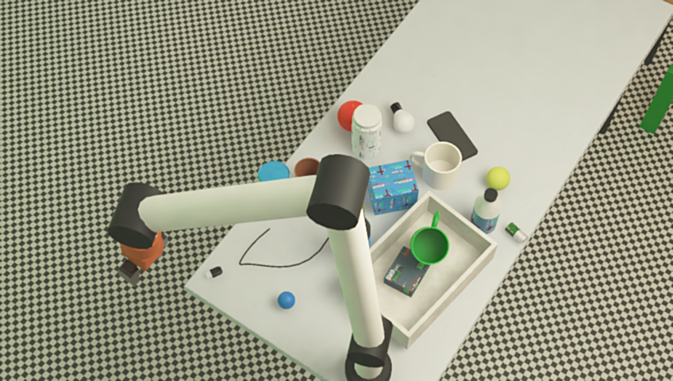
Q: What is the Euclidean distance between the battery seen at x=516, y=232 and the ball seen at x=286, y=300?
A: 0.55 m
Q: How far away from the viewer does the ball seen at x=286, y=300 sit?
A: 2.00 m
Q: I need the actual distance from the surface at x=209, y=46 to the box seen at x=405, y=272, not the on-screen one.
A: 1.76 m
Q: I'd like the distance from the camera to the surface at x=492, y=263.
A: 2.09 m
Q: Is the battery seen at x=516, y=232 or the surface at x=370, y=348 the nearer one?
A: the surface at x=370, y=348
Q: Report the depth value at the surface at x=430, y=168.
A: 2.12 m
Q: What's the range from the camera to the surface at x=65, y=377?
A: 2.85 m
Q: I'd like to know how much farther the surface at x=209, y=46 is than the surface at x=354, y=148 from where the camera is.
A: 1.29 m
